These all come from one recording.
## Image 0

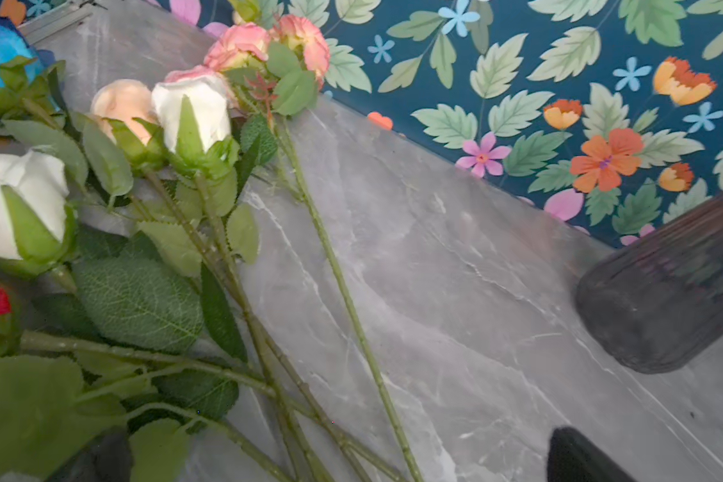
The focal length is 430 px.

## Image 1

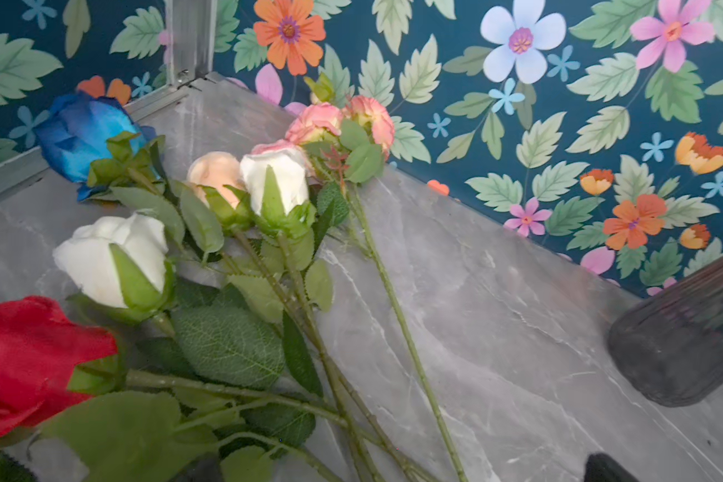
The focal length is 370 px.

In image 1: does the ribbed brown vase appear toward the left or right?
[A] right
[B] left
A

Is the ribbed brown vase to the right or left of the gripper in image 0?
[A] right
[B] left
A

